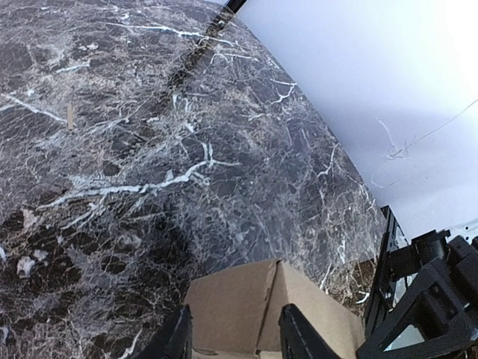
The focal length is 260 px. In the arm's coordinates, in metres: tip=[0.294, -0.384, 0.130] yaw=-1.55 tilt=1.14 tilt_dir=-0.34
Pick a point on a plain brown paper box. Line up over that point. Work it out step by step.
Plain brown paper box: at (236, 303)
Spot straight below the gripper: (146, 320)
Offset right in the picture ≈ 0.020 m
Offset up in the picture ≈ 0.010 m
Picture right, in the arm's axes = (cos(yaw), sin(yaw)) = (cos(-1.55), sin(-1.55)) = (0.021, -1.000)
Picture up, in the arm's axes = (-sin(yaw), cos(yaw)) = (1.000, 0.021)
Move = offset right * picture right + offset up * picture up = 0.020 * (0.021, -1.000) + 0.010 * (1.000, 0.021) = (0.010, -0.020) m
Target = tip + move = (0.294, -0.384) + (0.010, -0.020) = (0.304, -0.404) m
Distance to move = sqrt(0.010^2 + (-0.020)^2) = 0.022 m
Lined up already (within 0.02 m)? 0.022 >= 0.02, so no
